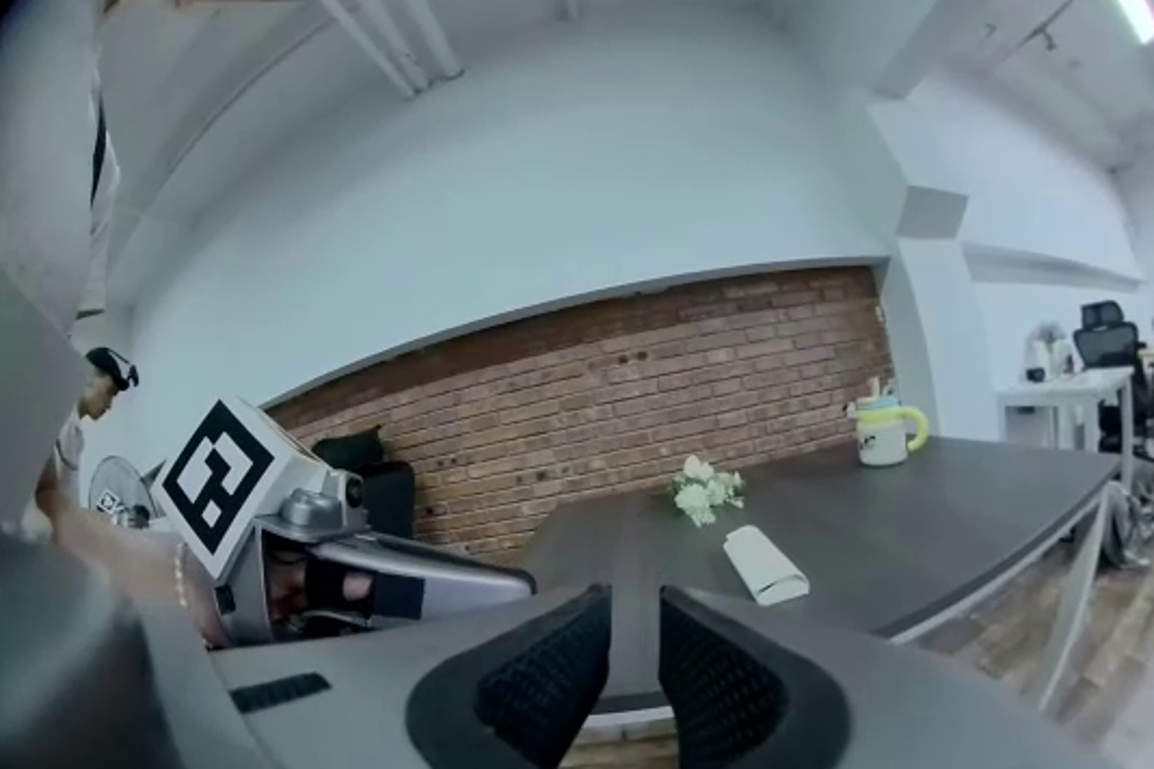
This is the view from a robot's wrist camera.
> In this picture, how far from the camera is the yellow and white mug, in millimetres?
657 mm
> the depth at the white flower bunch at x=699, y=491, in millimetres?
706 mm
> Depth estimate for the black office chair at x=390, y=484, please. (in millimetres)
1037 mm
